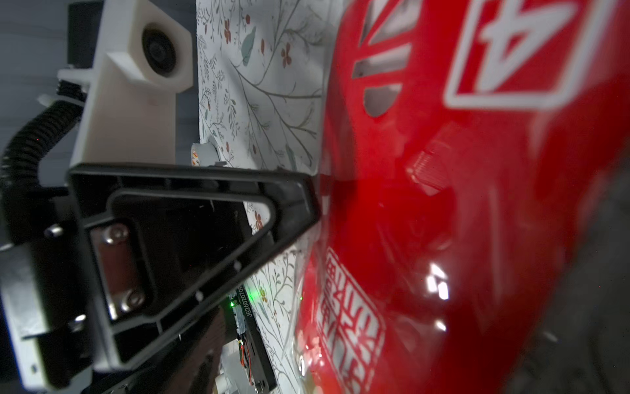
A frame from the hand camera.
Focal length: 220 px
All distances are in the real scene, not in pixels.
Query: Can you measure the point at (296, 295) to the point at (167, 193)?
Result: I get 12.1 centimeters.
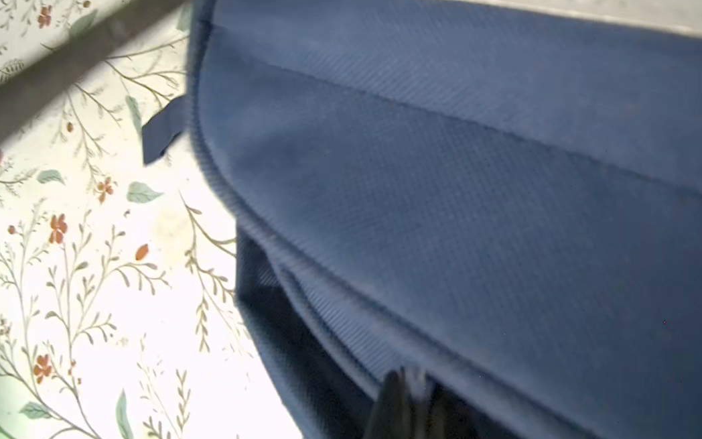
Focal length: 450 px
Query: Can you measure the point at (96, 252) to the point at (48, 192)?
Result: I get 6.9 centimeters.
